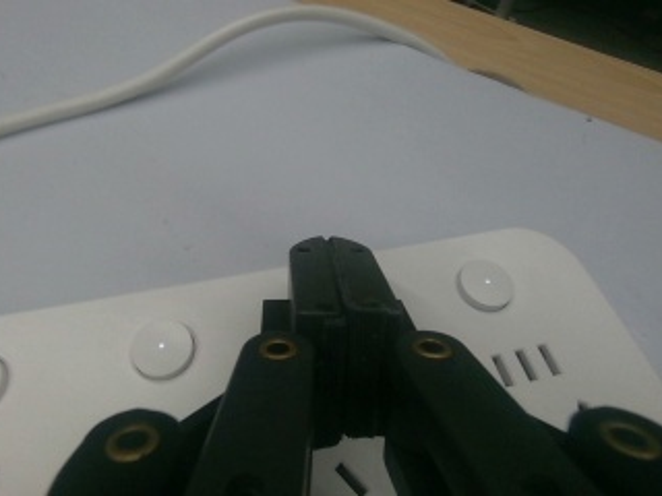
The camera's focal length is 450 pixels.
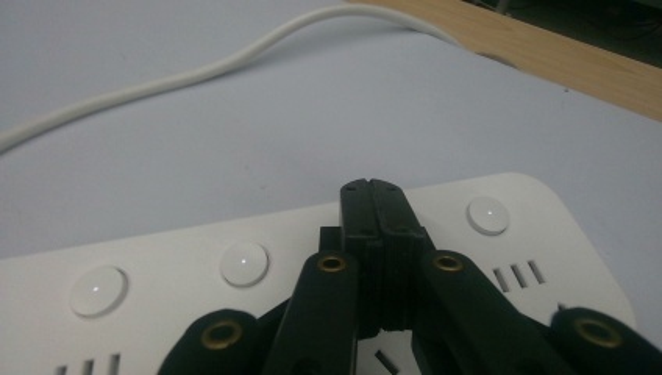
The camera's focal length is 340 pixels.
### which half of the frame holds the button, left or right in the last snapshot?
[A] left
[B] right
B

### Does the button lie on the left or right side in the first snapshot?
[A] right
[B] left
A

